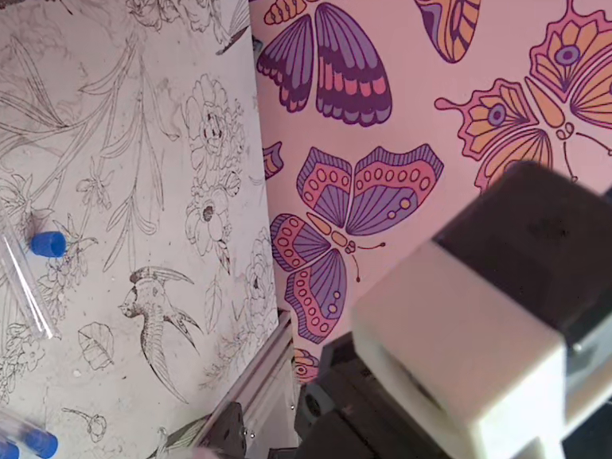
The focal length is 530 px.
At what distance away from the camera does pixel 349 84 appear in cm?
68.6

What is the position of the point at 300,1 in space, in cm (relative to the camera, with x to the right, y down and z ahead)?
(-1.5, -24.9, 67.5)

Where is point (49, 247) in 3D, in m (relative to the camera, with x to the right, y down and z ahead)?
(-0.160, 0.010, 0.310)

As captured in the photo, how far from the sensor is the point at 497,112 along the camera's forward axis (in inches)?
25.64

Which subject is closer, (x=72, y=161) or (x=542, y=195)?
(x=542, y=195)

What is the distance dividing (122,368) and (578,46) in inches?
21.05

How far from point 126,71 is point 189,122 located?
0.10 metres

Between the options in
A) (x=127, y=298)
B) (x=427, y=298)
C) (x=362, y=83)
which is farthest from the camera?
(x=362, y=83)

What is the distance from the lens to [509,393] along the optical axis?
0.304 feet

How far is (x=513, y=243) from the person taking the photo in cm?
10.5

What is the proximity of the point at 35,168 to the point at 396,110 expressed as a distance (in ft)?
1.50

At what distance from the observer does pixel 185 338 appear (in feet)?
1.65

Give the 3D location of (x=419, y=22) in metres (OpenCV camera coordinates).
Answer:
(0.115, -0.208, 0.649)

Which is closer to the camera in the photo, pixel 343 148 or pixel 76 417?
pixel 76 417

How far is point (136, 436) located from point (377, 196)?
41.8 cm

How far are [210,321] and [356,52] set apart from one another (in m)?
0.34

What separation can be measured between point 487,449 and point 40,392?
311mm

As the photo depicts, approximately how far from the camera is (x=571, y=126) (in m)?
0.64

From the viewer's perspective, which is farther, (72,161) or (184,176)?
(184,176)

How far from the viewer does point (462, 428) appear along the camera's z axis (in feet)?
0.31

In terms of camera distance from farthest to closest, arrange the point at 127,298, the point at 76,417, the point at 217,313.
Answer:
1. the point at 217,313
2. the point at 127,298
3. the point at 76,417

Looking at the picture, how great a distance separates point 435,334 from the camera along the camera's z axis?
0.10 m

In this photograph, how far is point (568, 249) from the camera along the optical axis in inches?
4.04
